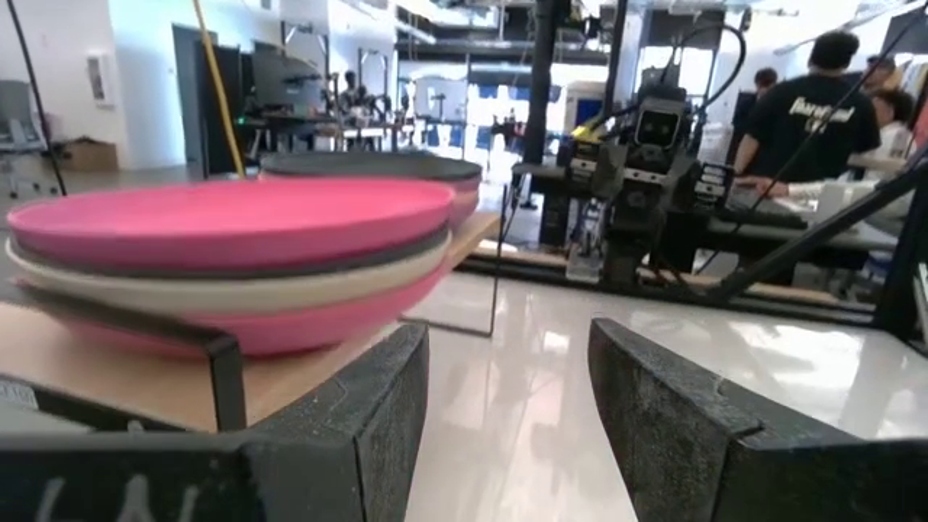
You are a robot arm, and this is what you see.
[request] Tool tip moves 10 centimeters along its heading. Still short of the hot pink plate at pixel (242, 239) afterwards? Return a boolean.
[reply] false
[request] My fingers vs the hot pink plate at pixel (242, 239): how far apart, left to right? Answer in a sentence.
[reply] I'd say 8.7 centimeters left.
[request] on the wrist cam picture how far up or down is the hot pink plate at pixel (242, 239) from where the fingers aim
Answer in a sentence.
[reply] The hot pink plate at pixel (242, 239) is 0.9 centimeters up.
